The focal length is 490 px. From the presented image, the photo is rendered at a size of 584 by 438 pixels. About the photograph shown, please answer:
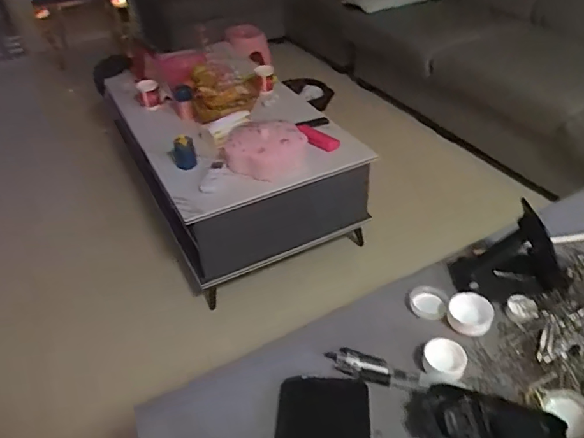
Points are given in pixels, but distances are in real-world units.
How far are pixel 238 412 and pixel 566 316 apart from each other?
0.323 meters

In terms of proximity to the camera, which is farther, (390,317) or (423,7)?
(423,7)

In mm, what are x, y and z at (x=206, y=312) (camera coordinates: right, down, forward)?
(-287, 313, 1641)

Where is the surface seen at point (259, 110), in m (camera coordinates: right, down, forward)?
(-0.115, -0.380, 1.713)

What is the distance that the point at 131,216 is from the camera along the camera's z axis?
6.233ft

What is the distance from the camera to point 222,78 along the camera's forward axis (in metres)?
1.654

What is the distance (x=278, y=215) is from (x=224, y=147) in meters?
0.268

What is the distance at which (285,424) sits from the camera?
1.449 feet

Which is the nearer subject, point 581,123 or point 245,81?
point 245,81

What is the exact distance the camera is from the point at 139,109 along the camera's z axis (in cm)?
172.9

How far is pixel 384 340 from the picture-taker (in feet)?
1.678

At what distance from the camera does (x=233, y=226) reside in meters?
1.323

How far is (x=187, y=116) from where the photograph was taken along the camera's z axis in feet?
5.570

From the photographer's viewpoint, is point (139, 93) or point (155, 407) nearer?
point (155, 407)

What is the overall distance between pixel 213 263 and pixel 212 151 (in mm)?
371

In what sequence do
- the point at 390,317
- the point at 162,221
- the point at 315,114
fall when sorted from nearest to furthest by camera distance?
the point at 390,317 < the point at 162,221 < the point at 315,114

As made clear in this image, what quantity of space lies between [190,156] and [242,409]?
108.3cm

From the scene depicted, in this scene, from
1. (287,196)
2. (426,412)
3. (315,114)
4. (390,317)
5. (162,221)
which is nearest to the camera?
(426,412)

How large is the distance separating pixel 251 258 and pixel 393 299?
0.910 m

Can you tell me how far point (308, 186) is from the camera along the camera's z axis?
1379 mm

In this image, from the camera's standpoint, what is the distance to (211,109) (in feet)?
5.363

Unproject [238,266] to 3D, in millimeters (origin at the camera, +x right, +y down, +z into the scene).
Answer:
(-156, 138, 1418)

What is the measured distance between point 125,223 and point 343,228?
2.926ft
